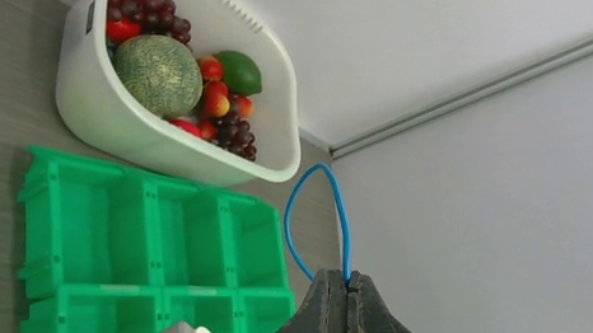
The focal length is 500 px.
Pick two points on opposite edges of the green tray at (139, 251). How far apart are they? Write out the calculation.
Physical size ≈ 35.9 cm
Edge pixels: (25, 256), (282, 251)
Apparent size = √((282 - 25)² + (256 - 251)²) = 257 px
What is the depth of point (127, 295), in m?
0.547
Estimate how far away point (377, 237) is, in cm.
109.9
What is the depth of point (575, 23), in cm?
89.0
